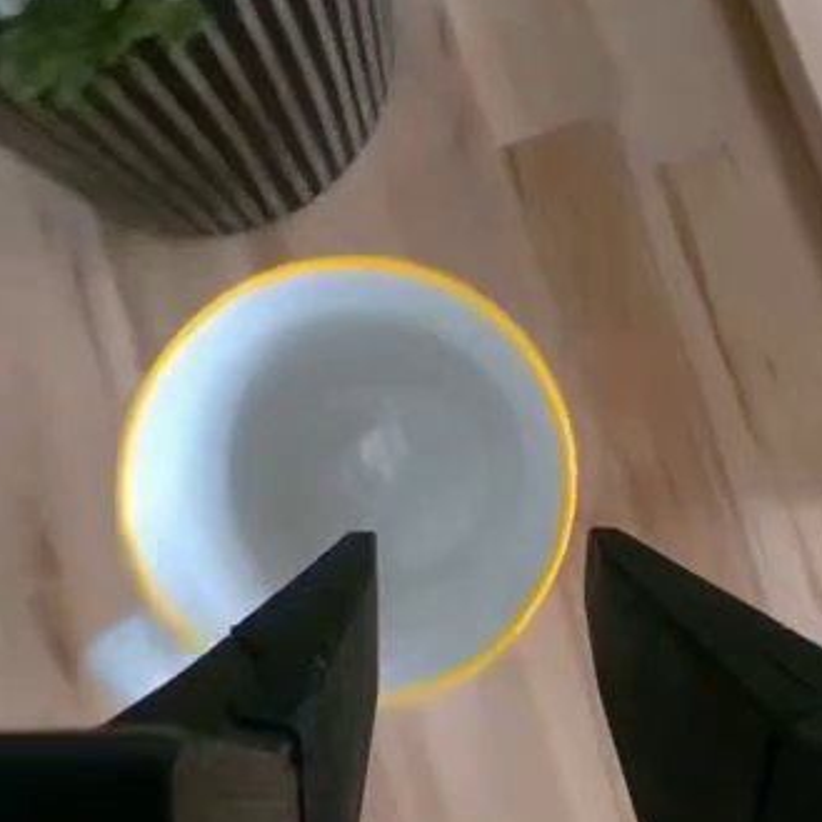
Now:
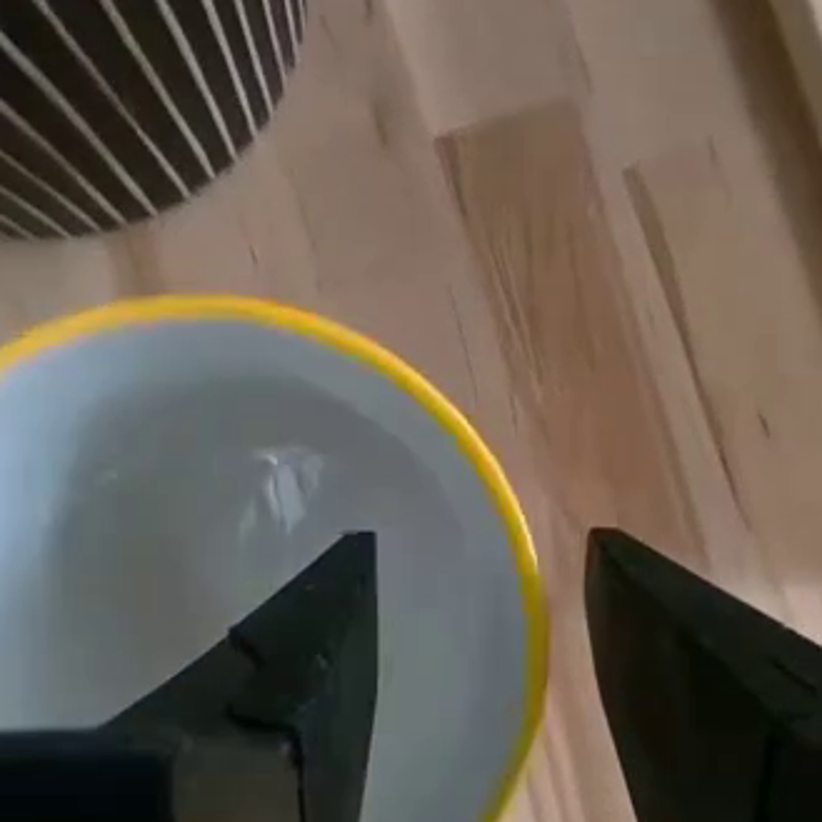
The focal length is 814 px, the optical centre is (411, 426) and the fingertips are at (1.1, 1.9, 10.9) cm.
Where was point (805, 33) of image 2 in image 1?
[785, 51]
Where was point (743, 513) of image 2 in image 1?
[757, 443]
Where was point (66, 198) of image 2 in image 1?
[224, 205]
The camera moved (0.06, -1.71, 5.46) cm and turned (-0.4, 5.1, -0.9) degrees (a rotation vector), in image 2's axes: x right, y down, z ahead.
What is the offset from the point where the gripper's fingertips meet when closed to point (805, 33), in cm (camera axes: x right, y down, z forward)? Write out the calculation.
Match in image 1: (785, 51)
Lens distortion: small
Without the rotation = (785, 51) rotated by (0.4, -5.1, 0.9) degrees = (707, 63)
Shift in x = 707 − 805 = -98 px
Pixels from centre = 707 − 411 = 296 px
Depth = (focal length × move right − pixels from centre × move ahead) / shift = (814 × 0.06 − 296 × 5.46) / (-98) = (48.84 − 1616.16) / (-98) = -1567.32 / (-98) = 16.0 cm
Right of the camera = (x − centre x) × depth / focal length = (805 − 411) × 16.0 / 814 = 7.7 cm
Down from the camera = (y − centre y) × depth / focal length = (33 − 426) × 16.0 / 814 = -7.7 cm
From the fingertips = (right, down, depth) − fingertips = (7.7, -7.7, 16.0) − (1.1, 1.9, 10.9) = (6.6, -9.6, 5.1) cm
Between the fingers? no
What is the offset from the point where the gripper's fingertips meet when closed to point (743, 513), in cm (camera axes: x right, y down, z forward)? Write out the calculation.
Match in image 1: (757, 443)
Lens distortion: small
Without the rotation = (757, 443) rotated by (0.4, -5.1, 0.9) degrees = (674, 442)
Shift in y = 442 − 513 = -71 px
Pixels from centre = 442 − 426 = 16 px
Depth = (focal length × move down − pixels from centre × move ahead) / shift = (814 × (-1.71) − 16 × 5.46) / (-71) = (-1391.94 − 87.36) / (-71) = -1479.3 / (-71) = 20.8 cm
Right of the camera = (x − centre x) × depth / focal length = (743 − 411) × 20.8 / 814 = 8.5 cm
Down from the camera = (y − centre y) × depth / focal length = (513 − 426) × 20.8 / 814 = 2.2 cm
From the fingertips = (right, down, depth) − fingertips = (8.5, 2.2, 20.8) − (1.1, 1.9, 10.9) = (7.4, 0.3, 9.9) cm
Between the fingers? no
